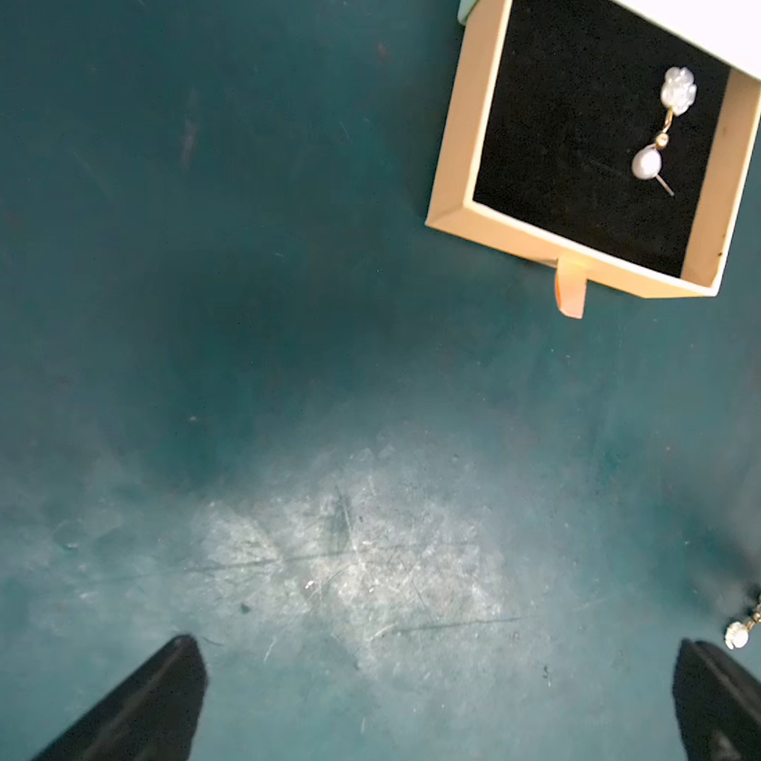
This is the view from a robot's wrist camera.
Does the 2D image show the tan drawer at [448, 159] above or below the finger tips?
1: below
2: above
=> 2
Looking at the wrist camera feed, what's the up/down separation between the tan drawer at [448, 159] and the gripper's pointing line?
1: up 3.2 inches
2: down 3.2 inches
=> 1
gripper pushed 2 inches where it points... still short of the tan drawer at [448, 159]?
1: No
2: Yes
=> 2
